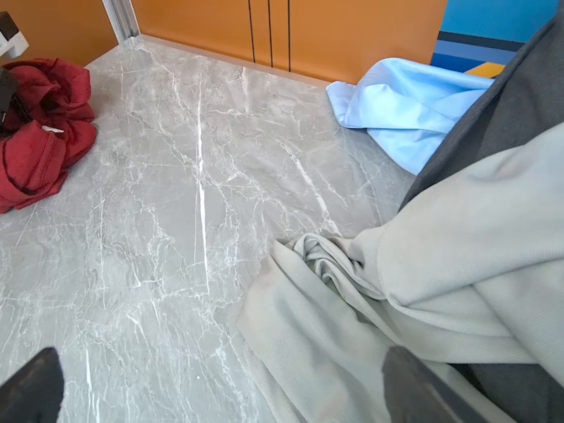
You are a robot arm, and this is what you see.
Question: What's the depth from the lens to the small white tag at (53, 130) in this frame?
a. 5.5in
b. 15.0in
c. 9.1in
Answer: b

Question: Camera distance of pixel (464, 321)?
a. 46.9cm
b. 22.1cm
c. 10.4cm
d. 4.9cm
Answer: b

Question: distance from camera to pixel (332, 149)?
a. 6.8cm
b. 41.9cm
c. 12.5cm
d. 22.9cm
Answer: b

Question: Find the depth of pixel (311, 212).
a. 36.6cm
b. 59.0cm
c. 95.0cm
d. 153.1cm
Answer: a

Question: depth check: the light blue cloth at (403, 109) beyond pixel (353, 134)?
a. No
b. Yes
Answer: a

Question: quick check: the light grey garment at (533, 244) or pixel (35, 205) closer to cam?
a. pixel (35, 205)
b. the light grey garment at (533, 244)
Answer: b

